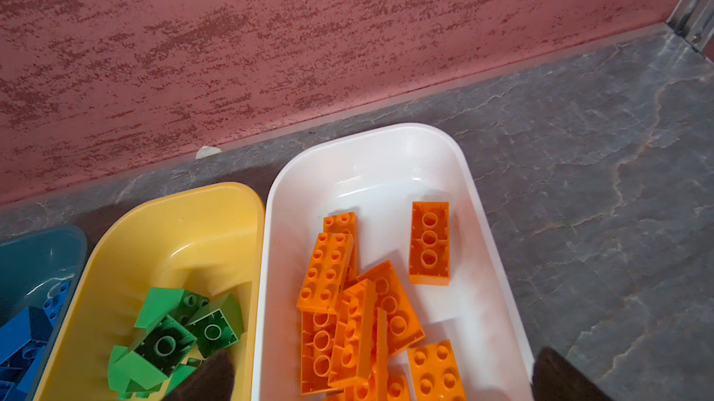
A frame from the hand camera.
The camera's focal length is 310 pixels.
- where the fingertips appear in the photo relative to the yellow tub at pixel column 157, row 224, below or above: below
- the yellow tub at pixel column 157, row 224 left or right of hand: left
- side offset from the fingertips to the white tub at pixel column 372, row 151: left 2 millimeters
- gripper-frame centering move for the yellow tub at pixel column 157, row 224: left 210 millimeters / down 71 millimeters
